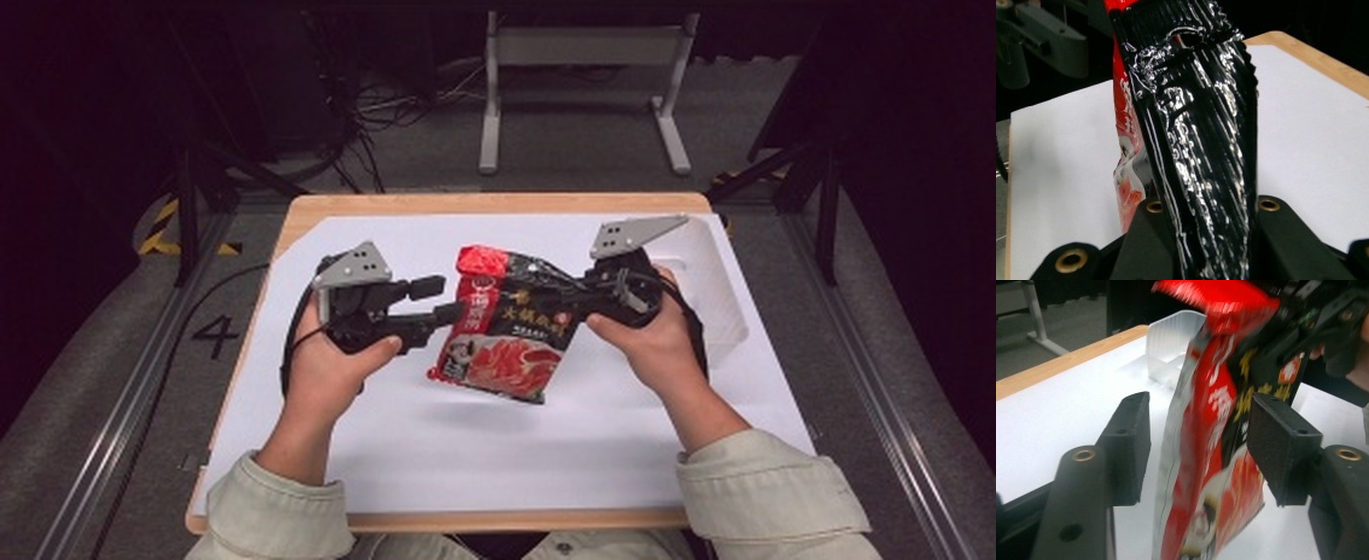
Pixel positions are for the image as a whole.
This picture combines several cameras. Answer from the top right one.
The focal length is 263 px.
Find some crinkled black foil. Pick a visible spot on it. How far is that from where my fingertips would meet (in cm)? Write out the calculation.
Where the fingertips would meet: at (1193, 160), depth ≈ 11.2 cm
Crinkled black foil: at (1189, 121), depth ≈ 7.0 cm
Ahead = object depth - fingertip depth = 7.0 - 11.2 = -4.2 cm
Right of the fingertips ≈ -0.4 cm
Down from the fingertips ≈ -1.3 cm
Total distance = sqrt(ahead^2 + right^2 + down^2) = sqrt((-4.2)^2 + (-0.4)^2 + (-1.3)^2) = 4.4 cm
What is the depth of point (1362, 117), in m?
0.36
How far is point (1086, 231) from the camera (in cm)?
29.6
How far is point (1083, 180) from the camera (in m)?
0.34
